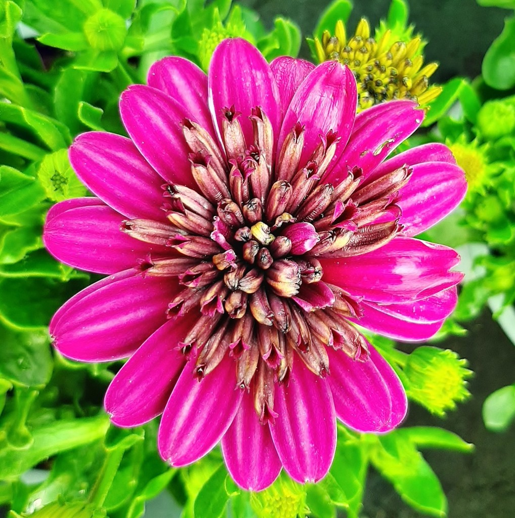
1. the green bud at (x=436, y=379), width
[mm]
Looks like 10 mm.
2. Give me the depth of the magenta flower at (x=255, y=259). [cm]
9.1 cm, roughly.
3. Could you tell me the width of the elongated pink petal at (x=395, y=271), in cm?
0.7 cm wide.
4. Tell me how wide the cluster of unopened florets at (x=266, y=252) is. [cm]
3.4 cm wide.
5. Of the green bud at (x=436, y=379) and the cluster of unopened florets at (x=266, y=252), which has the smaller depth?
The cluster of unopened florets is in front.
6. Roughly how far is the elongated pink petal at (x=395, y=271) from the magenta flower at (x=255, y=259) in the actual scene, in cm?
Approximately 1.6 cm.
